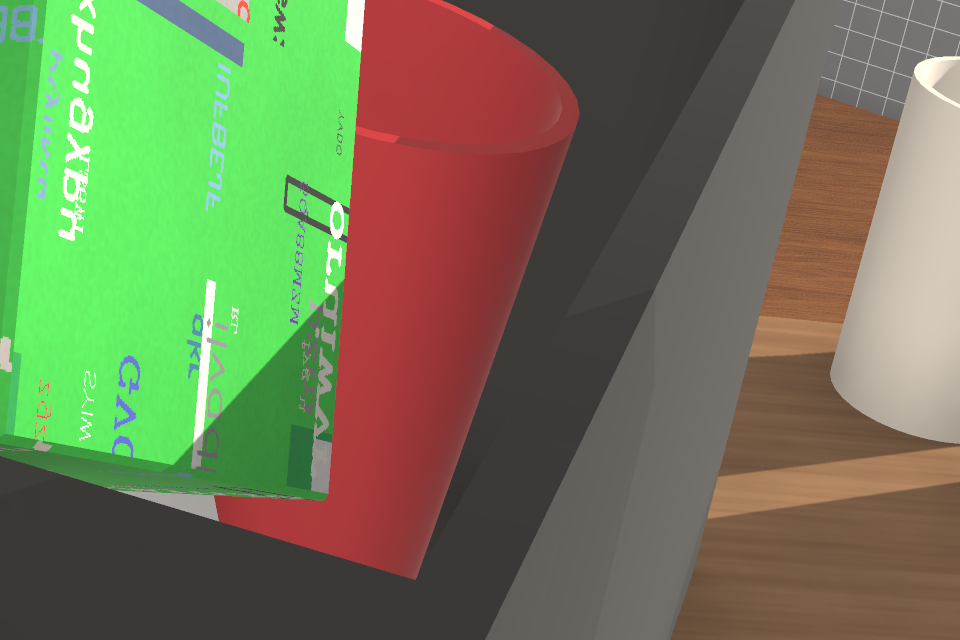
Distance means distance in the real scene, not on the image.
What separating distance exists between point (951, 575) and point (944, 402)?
0.279 ft

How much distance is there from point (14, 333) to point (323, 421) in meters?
0.069

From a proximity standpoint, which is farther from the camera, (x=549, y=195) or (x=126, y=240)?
(x=549, y=195)

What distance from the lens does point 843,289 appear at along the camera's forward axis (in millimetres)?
2482

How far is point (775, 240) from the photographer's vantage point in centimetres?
51.7

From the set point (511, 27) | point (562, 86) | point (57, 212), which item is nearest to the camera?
point (57, 212)

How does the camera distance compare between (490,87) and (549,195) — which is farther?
(490,87)

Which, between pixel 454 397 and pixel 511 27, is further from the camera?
pixel 511 27

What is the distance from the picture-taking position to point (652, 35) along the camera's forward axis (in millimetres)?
520

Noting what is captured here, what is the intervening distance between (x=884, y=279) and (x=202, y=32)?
0.494m

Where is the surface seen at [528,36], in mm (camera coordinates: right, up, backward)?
(12, 73, -529)

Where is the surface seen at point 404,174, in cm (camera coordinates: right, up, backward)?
(-1.1, 2.1, -30.4)

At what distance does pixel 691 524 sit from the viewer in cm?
48.1

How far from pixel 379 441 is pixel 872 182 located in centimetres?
256.3

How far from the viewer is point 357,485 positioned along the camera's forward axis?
0.333 m

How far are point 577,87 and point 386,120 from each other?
0.543 ft

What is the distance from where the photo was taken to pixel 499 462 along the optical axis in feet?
0.589

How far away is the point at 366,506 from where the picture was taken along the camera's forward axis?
33.6 cm

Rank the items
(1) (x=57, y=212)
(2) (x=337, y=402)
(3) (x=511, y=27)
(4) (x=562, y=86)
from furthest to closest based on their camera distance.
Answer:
(3) (x=511, y=27), (4) (x=562, y=86), (2) (x=337, y=402), (1) (x=57, y=212)

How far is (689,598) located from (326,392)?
0.347m

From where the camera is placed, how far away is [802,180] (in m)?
2.785

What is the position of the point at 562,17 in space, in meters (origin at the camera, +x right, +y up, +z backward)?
(0.021, 0.077, -0.525)

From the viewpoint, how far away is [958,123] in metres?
0.641
